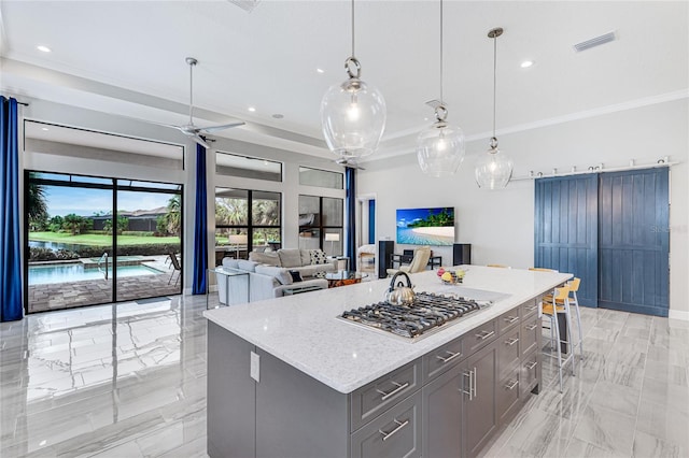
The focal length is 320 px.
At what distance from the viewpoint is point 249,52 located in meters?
3.96

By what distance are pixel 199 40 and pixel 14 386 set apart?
12.7 feet

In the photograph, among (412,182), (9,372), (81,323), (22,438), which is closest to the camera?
(22,438)

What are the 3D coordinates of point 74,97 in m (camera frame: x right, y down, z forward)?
(-4.08, -1.99, 4.80)

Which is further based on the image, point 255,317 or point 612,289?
point 612,289

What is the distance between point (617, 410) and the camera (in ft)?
7.97

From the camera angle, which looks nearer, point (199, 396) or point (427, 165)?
point (199, 396)

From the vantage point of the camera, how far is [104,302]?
5637 mm

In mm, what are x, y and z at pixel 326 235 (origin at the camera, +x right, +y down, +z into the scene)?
(-496, 196, 8875)

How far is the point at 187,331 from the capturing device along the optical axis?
4188mm

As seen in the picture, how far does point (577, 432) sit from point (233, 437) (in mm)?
2254

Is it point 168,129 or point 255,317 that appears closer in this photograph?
point 255,317

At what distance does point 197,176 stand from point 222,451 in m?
5.82

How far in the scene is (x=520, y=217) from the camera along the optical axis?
645 cm

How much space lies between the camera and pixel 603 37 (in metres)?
3.50

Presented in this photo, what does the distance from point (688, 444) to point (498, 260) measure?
16.0 feet

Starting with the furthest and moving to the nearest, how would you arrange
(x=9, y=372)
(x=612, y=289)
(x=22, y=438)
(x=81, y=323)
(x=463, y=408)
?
(x=612, y=289) > (x=81, y=323) > (x=9, y=372) > (x=22, y=438) > (x=463, y=408)

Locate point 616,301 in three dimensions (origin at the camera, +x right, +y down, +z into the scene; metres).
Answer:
(4.55, 1.22, 5.32)

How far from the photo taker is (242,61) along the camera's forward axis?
4207mm

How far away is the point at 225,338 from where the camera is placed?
1.69 meters

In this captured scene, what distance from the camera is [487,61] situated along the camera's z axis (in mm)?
4086

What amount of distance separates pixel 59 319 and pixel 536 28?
7.26m

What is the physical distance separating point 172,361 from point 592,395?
3.87 m
